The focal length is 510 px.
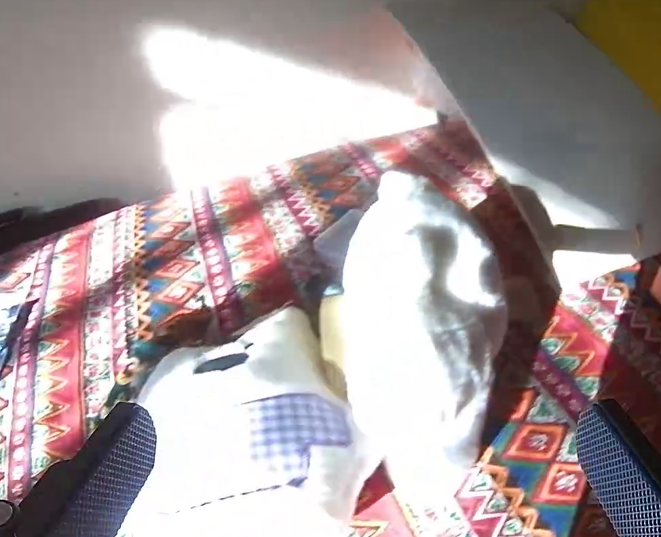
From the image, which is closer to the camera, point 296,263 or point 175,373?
point 175,373

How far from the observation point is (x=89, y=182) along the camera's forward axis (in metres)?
0.661

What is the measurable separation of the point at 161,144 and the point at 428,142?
0.371m

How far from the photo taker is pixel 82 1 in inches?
20.57

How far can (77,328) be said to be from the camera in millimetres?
443

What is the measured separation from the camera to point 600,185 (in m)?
0.481

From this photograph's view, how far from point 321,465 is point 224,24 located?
58.1cm

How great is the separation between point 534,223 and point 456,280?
22.8 cm

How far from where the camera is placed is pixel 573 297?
0.410 m

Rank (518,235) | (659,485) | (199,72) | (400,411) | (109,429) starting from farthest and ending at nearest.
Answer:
(199,72), (518,235), (400,411), (109,429), (659,485)

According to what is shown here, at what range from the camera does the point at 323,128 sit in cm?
75.1

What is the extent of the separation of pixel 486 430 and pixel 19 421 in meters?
0.372

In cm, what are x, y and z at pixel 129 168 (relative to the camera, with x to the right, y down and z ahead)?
(-28.7, -13.9, 67.5)

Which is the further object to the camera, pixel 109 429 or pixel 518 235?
pixel 518 235

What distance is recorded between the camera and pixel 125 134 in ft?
2.119

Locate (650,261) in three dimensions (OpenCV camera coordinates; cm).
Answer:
(31.5, -0.5, 43.2)

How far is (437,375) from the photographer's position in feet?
0.756
